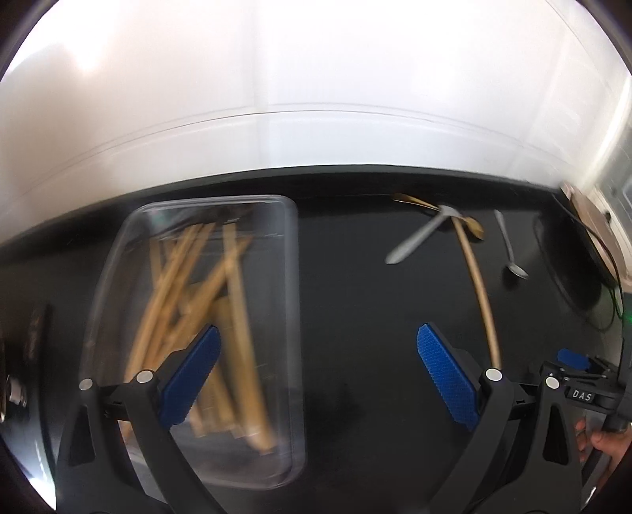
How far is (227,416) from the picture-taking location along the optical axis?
175 millimetres

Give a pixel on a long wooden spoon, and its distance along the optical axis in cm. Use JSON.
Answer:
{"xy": [479, 292], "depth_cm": 26.3}

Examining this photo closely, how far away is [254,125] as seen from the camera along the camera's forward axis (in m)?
0.246

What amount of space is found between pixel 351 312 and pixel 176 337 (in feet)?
0.594

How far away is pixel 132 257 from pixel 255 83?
0.243 m

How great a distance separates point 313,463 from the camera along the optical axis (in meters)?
0.159

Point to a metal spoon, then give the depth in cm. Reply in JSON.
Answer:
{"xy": [509, 248], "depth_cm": 31.3}

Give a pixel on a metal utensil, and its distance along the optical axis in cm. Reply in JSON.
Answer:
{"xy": [418, 237], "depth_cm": 30.9}

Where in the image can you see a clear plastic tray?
[290, 300]

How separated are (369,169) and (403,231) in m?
0.098

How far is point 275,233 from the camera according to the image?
0.948ft

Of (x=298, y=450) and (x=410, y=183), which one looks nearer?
(x=298, y=450)

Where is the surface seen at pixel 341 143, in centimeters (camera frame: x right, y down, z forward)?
(3.2, -14.6, 28.7)

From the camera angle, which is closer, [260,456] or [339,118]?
[260,456]

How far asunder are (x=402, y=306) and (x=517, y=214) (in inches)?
14.61

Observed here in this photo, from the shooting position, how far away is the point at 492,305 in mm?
255

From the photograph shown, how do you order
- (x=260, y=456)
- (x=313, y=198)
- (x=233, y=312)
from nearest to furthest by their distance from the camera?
(x=260, y=456)
(x=233, y=312)
(x=313, y=198)

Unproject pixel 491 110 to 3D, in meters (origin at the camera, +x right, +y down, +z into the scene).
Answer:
(0.259, -0.219, 0.241)

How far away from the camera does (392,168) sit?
32.0 cm

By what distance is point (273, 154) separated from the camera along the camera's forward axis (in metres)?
0.285

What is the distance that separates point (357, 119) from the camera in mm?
258
